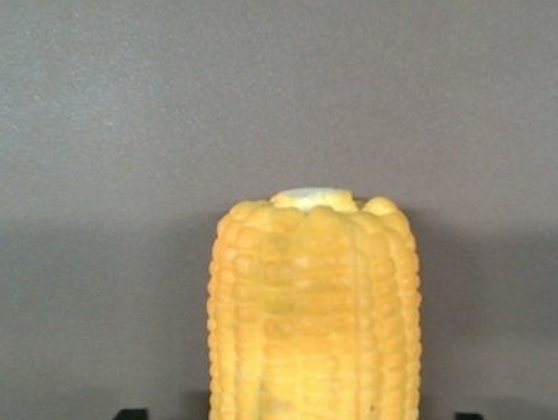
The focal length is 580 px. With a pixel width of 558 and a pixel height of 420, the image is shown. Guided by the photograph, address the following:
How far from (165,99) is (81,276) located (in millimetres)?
58

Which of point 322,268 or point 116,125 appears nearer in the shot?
point 322,268

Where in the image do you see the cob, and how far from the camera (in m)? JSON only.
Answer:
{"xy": [313, 368], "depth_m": 0.120}

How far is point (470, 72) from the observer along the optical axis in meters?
0.15

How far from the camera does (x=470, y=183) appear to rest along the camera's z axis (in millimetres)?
156

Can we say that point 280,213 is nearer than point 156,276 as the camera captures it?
Yes

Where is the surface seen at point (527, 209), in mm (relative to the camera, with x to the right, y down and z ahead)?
(69, 0, 154)

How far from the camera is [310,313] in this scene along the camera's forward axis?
12.0cm

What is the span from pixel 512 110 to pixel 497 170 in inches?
0.66

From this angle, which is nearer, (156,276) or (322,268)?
(322,268)

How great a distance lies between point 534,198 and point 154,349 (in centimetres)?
11.8

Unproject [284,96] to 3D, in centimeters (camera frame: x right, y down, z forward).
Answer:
(0.2, -3.2, 16.3)

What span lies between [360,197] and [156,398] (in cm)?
8.5

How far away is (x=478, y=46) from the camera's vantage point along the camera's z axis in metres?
0.15

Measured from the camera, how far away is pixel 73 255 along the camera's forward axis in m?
0.18

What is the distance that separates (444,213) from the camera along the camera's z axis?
15.8 cm

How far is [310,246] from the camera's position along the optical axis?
0.12m

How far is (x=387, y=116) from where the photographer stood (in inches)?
6.26
